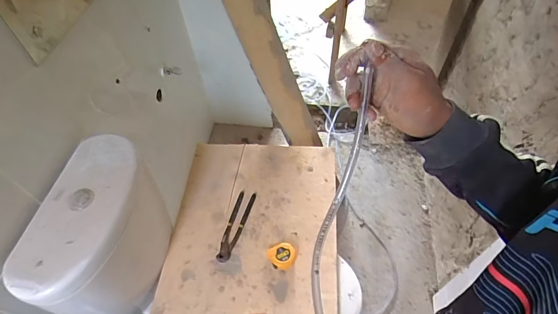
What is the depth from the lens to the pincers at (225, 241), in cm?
100.8
